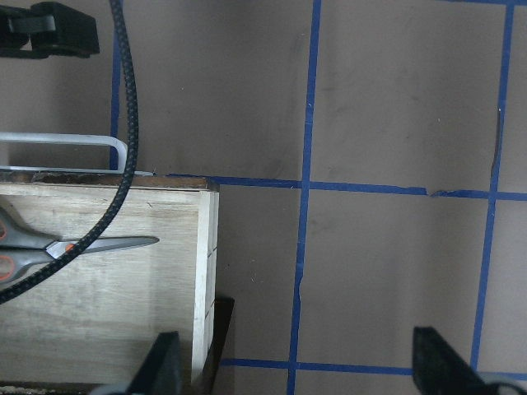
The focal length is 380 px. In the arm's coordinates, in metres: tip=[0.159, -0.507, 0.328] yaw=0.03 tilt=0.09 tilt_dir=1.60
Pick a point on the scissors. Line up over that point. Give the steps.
Scissors: at (25, 248)
Spot straight below the gripper: (277, 239)
Gap right in the picture ≈ -0.241 m
Gap up in the picture ≈ 0.011 m (as if seen from straight overhead; perspective puts the point's pixel below the landing spot)
Picture right, in the arm's axes = (cos(yaw), sin(yaw)) = (cos(0.03), sin(0.03)) = (1.000, 0.030)
Picture up, in the arm's axes = (-sin(yaw), cos(yaw)) = (-0.030, 1.000)
Move = gap right · picture right + gap up · picture up = -0.241 · (1.000, 0.030) + 0.011 · (-0.030, 1.000) = (-0.241, 0.004) m
Target = tip + move = (0.159, -0.507) + (-0.241, 0.004) = (-0.082, -0.503) m
Length of the move = √((-0.241)² + 0.004²) = 0.241 m
Lined up to begin with (within 0.02 m)? 0.241 ≥ 0.02, so no
